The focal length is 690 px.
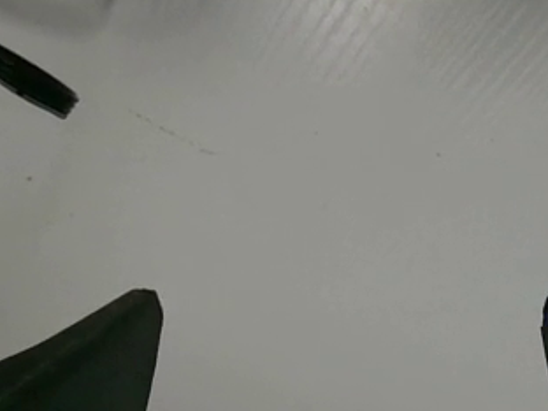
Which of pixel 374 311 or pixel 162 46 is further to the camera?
pixel 374 311

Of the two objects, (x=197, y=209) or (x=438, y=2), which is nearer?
(x=438, y=2)

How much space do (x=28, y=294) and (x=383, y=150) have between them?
0.635 feet

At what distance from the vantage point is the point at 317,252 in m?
0.301

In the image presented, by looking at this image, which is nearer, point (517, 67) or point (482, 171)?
point (517, 67)

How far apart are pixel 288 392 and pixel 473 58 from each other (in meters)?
0.214

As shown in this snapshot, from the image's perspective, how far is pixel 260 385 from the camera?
0.370m

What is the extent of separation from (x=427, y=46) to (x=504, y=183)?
66mm

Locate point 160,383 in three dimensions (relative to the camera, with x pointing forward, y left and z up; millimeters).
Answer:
(381, 60, -96)

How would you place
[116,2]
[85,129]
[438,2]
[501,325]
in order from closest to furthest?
[438,2], [116,2], [85,129], [501,325]

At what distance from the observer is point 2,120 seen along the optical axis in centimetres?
28.5

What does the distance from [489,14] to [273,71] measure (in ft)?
0.254

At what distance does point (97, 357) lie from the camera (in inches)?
4.67

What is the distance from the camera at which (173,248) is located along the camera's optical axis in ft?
1.033

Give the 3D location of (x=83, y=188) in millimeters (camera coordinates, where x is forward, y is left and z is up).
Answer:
(301, 79, 7)

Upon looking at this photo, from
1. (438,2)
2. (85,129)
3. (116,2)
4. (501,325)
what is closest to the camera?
(438,2)

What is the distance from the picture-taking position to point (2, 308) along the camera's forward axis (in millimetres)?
360

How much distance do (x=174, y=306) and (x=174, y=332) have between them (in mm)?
19

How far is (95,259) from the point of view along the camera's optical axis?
1.073 feet

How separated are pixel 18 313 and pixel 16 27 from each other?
0.527ft

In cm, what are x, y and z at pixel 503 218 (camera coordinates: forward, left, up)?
(27.1, -9.3, -0.5)

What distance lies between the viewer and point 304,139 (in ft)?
0.868

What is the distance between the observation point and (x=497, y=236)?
27.8 centimetres
